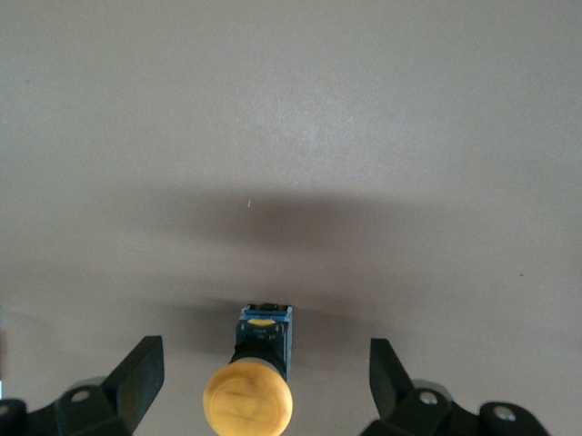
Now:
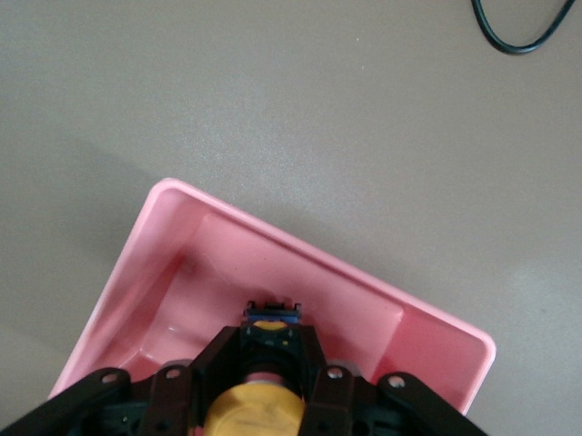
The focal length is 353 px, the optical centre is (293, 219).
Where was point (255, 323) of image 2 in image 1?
moved
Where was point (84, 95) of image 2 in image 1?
out of view
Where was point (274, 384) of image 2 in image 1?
moved
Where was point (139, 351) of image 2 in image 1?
out of view
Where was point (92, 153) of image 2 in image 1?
out of view
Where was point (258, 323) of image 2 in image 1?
moved
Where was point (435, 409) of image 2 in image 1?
on the gripper
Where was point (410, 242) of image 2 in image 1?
out of view
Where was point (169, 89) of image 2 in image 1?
out of view
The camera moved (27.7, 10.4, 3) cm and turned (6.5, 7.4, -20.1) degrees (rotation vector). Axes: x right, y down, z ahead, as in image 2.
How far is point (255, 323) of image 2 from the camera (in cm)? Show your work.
In image 1: it moved, so can't triangulate
Depth ≈ 15.6 cm
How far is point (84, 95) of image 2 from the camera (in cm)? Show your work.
In image 1: out of view, so can't triangulate
Depth ≈ 19.3 cm
